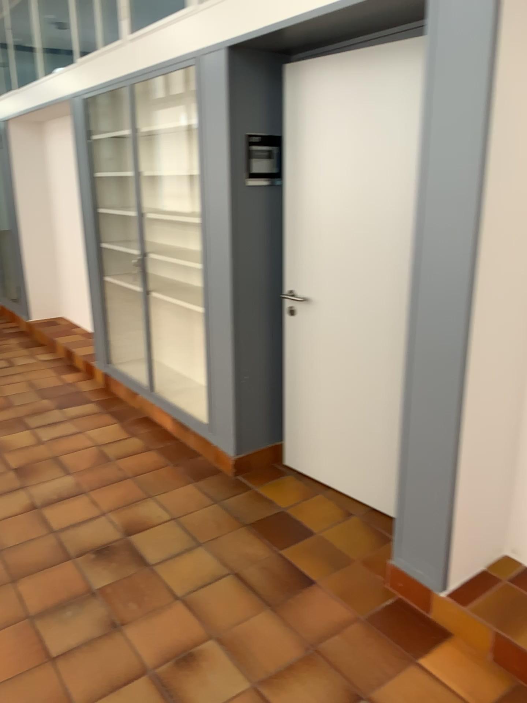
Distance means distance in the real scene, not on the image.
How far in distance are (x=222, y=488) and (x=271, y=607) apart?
93cm

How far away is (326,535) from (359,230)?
1.39 meters

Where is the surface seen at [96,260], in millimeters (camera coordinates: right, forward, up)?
(-1295, 4527, 645)

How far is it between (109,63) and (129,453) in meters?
2.33

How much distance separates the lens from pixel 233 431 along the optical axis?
3232mm

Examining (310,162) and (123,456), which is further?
(123,456)

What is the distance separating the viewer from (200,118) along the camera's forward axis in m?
2.85

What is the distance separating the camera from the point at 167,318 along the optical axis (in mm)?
4227

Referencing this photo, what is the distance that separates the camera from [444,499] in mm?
2096

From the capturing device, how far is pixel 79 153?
4.26m

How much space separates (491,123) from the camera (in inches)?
71.3

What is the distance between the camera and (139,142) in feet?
13.6

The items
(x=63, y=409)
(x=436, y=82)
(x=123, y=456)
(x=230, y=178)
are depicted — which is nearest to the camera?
(x=436, y=82)

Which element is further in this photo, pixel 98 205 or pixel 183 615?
pixel 98 205

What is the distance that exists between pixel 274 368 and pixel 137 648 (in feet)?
5.32

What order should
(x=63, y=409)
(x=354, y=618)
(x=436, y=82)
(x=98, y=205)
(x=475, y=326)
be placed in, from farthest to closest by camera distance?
(x=98, y=205) > (x=63, y=409) > (x=354, y=618) > (x=475, y=326) > (x=436, y=82)

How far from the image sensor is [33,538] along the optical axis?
2.65 metres

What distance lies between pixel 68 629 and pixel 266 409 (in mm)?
1539

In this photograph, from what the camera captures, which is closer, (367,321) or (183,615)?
(183,615)

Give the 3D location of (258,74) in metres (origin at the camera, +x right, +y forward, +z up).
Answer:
(-0.02, 2.75, 1.27)

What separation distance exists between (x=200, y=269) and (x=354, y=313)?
0.87m

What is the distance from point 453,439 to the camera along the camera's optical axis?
2.01 metres

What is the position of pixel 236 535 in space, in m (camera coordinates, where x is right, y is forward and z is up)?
(-0.12, 2.68, -0.88)
